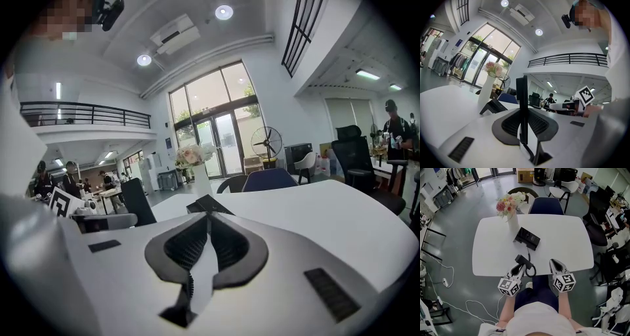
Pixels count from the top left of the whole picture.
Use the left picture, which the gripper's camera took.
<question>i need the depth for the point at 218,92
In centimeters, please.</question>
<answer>I'd say 336.2 cm.</answer>
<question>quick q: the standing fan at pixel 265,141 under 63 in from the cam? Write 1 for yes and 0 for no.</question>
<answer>0</answer>
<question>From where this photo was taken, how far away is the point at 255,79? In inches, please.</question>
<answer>Roughly 100.2 in from the viewpoint.</answer>
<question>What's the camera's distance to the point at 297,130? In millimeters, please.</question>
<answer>It's about 2368 mm away.</answer>
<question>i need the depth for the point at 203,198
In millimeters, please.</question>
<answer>Maybe 416 mm.</answer>
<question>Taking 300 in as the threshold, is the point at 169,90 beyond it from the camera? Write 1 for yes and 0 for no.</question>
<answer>0</answer>
